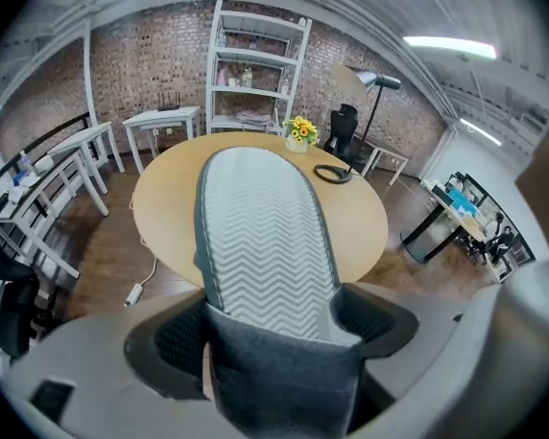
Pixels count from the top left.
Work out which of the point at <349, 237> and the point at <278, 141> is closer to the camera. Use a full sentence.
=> Of the point at <349, 237> and the point at <278, 141>, nearest the camera position is the point at <349, 237>.
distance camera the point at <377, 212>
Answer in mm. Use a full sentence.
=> The z-distance from the camera to the point at <377, 212> is 542 mm.
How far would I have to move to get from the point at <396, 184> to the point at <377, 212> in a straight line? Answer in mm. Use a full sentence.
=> Between the point at <396, 184> and the point at <377, 212>, the distance is 4091 mm.
